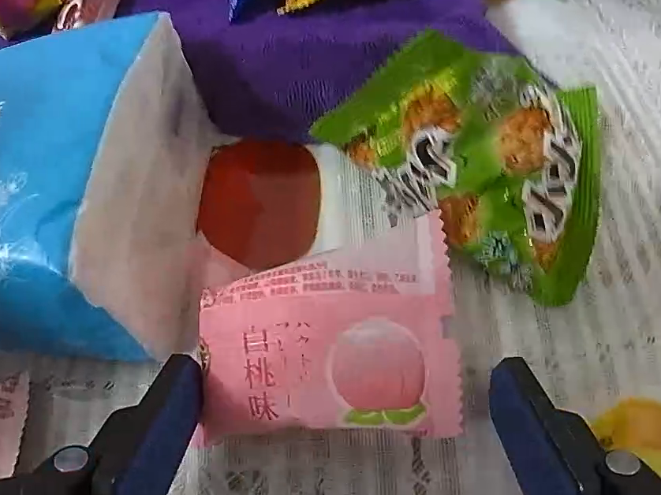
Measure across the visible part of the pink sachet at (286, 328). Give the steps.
True span ≈ 5.9 cm
Endpoints: (199, 331), (448, 323)
Apparent span = √((448 - 199)² + (331 - 323)²) = 249 px
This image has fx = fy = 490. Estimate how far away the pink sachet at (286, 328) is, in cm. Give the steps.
Distance = focal length × true span / apparent span = 490 × 5.9 / 249 = 11.6 cm
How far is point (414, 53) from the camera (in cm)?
9.6
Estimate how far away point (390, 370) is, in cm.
10.6
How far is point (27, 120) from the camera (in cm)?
9.9
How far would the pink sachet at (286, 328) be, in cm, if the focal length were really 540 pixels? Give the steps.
Distance = focal length × true span / apparent span = 540 × 5.9 / 249 = 12.8 cm
